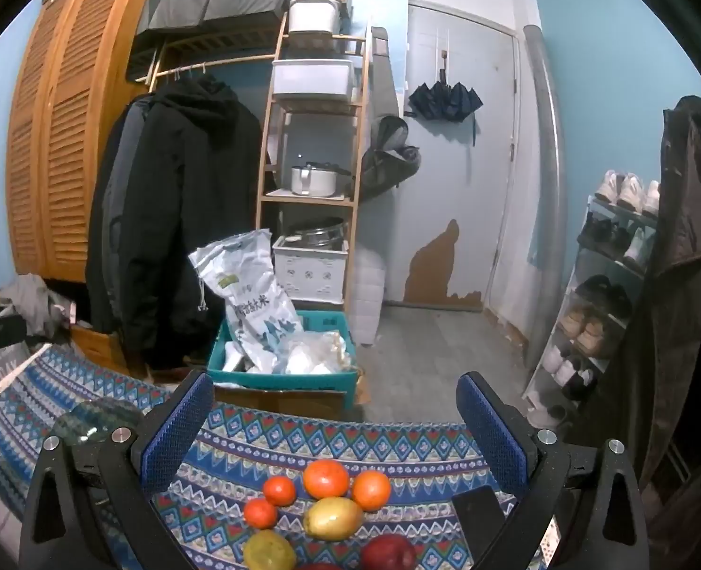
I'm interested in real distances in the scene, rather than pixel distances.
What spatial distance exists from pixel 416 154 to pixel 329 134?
1.321 ft

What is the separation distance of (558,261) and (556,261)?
0.043 feet

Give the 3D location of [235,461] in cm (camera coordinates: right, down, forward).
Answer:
(-17.7, 27.5, 36.8)

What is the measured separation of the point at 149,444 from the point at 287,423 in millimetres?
436

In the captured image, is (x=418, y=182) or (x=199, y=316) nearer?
(x=199, y=316)

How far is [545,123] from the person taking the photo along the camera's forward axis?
1.123m

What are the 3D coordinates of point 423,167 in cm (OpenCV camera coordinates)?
(41.4, -65.7, 151.4)

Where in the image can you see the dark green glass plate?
(95, 421)

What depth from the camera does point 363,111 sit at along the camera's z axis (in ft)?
2.492

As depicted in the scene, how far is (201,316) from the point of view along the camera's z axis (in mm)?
709

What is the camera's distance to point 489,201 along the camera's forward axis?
62.77 inches

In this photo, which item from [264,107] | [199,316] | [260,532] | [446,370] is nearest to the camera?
[260,532]

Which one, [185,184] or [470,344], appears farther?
[470,344]

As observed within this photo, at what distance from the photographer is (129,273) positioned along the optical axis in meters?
0.565

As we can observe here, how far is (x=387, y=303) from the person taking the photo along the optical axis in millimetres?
1815

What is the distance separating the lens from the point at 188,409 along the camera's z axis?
0.081m

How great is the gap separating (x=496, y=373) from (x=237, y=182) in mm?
1358

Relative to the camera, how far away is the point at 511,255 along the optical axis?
5.267 feet
